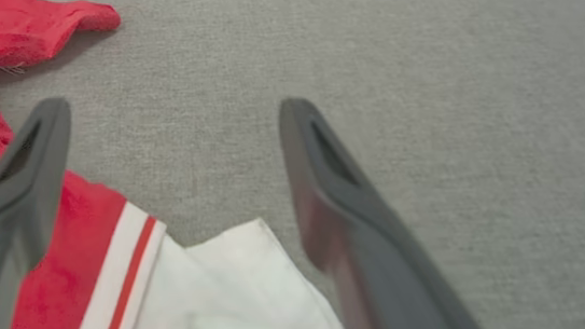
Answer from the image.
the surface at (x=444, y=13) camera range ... 33 centimetres
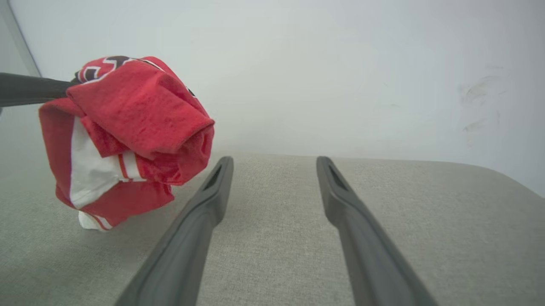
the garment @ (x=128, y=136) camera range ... 15 centimetres
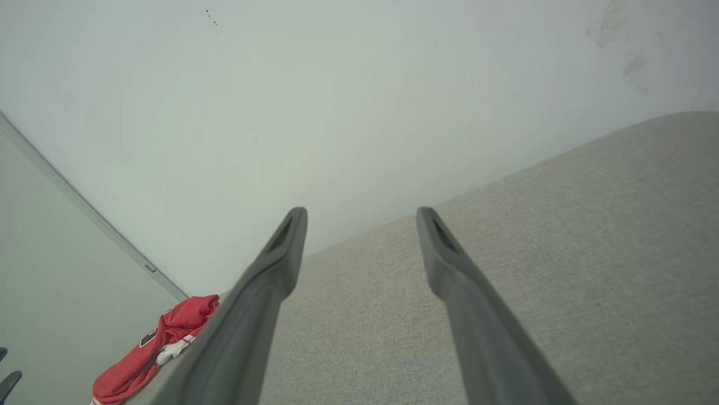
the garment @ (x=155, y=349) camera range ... 50 centimetres
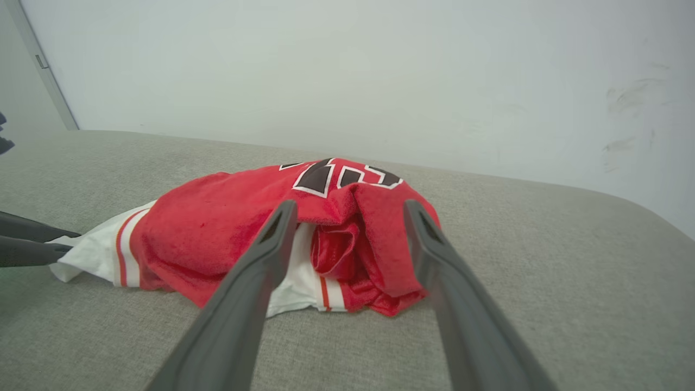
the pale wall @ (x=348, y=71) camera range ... 53 centimetres
